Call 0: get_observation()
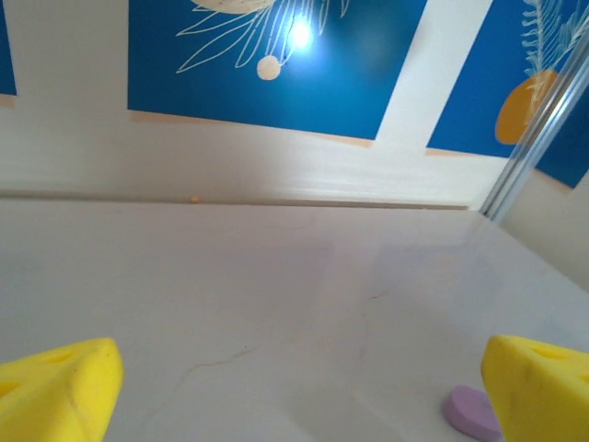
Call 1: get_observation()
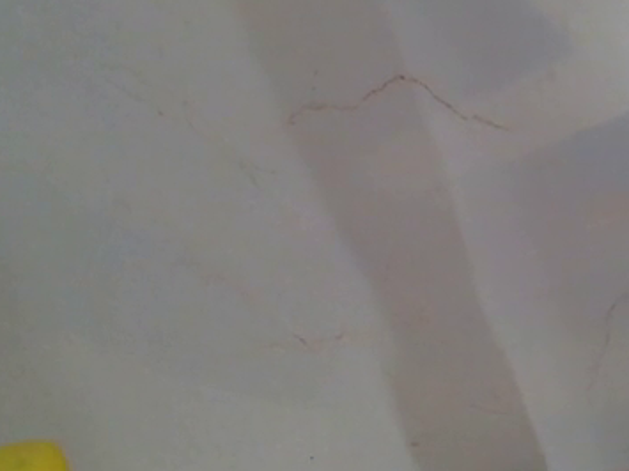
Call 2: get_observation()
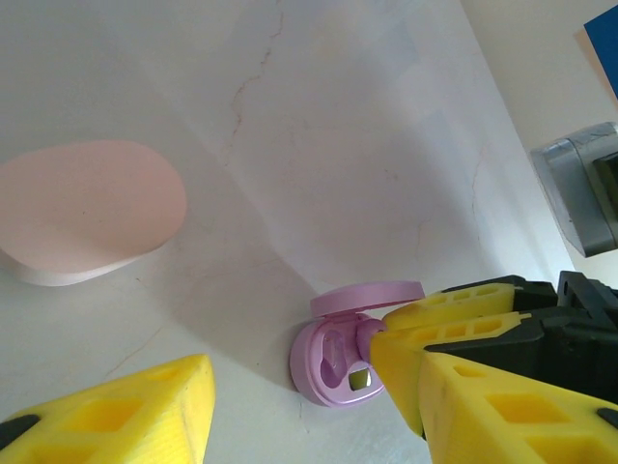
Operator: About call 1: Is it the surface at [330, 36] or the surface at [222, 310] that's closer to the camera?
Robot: The surface at [222, 310].
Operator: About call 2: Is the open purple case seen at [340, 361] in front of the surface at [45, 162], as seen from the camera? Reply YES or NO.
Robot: NO.
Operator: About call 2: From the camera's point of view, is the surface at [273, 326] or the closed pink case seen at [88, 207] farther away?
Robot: The surface at [273, 326].
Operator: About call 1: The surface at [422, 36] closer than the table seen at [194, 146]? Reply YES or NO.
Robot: NO.
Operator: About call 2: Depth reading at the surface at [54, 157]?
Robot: 11.2 centimeters.
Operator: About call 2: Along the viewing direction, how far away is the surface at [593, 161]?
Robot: 11.9 centimeters.
